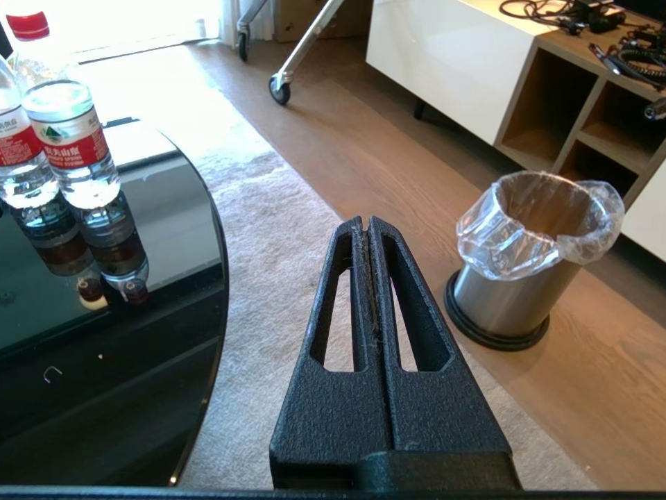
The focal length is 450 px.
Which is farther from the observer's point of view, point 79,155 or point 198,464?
point 198,464

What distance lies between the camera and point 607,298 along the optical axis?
1.06m

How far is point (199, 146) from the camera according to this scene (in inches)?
54.21

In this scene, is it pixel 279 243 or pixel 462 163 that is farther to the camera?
pixel 462 163

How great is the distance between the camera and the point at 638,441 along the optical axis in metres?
0.83

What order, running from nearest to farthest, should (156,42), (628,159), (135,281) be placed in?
(135,281), (628,159), (156,42)

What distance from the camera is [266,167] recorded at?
1.32 metres

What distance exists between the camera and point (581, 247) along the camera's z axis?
0.73 metres

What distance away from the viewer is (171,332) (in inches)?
15.98

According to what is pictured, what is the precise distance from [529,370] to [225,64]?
1531 millimetres

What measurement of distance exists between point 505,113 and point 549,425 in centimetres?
78.4

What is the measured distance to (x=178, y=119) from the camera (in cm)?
147.6

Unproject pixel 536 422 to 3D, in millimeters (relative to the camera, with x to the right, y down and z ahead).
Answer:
(377, 321, 840)

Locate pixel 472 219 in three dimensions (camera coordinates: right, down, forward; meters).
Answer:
(0.248, -0.054, 0.821)

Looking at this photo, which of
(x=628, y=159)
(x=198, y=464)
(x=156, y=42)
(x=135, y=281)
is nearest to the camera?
(x=135, y=281)

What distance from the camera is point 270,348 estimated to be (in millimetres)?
910

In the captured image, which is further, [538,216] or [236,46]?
[236,46]

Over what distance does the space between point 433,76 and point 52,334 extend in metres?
1.28

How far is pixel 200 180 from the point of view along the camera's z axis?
0.55 metres

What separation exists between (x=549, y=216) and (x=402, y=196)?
1.515 ft

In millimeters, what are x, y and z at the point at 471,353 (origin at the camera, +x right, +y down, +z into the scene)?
(285, 215, 941)

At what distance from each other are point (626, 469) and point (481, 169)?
876mm

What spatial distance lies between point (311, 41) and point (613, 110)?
898mm
